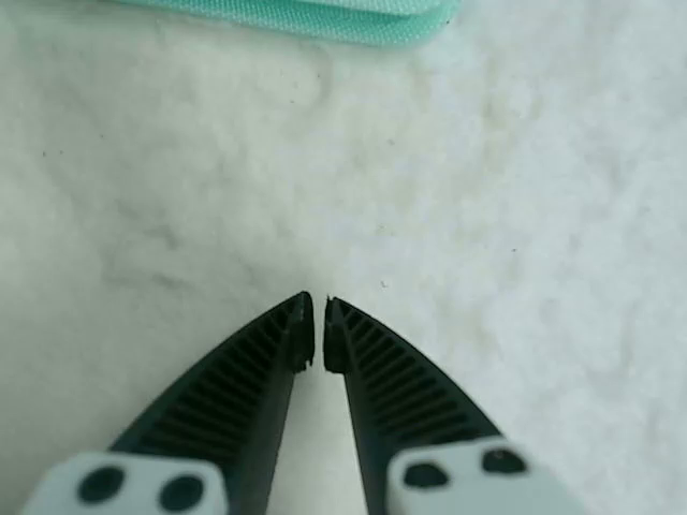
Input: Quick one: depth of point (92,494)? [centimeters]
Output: approximately 7 cm
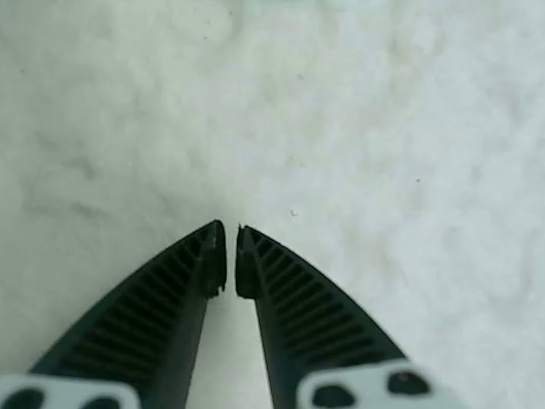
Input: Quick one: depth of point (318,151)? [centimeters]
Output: approximately 17 cm
